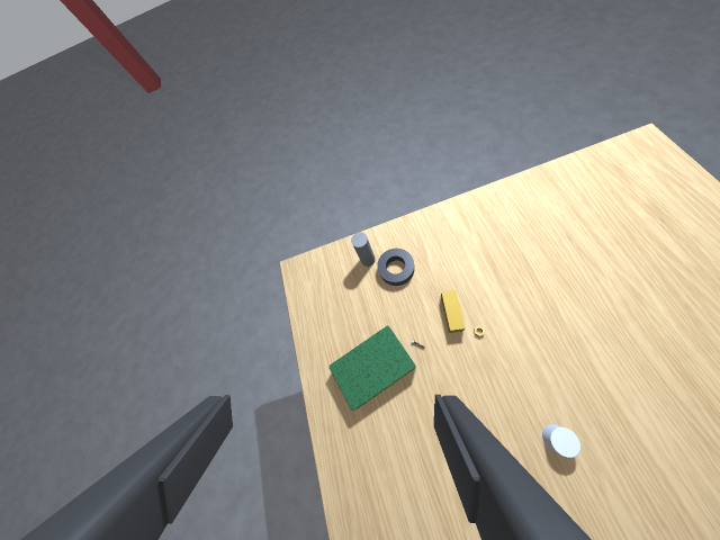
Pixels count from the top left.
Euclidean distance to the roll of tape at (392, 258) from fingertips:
36.8 centimetres
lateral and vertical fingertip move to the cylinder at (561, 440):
24.3 centimetres to the right, then 17.8 centimetres down
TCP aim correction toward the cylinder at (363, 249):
1.6 centimetres to the right, then 3.1 centimetres up
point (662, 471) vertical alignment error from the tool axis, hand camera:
20.6 centimetres down
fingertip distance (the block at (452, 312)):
32.5 centimetres
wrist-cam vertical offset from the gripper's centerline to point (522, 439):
19.9 centimetres down
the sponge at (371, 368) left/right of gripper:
right
